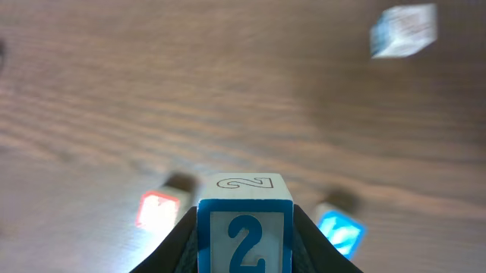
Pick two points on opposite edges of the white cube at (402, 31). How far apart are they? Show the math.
True span ≈ 5.5 cm
Edge pixels: (371, 33), (436, 29)
Apparent span = √((436 − 371)² + (33 − 29)²) = 65 px
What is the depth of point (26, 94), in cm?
26.7
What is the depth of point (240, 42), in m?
0.237
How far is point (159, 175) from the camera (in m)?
0.240
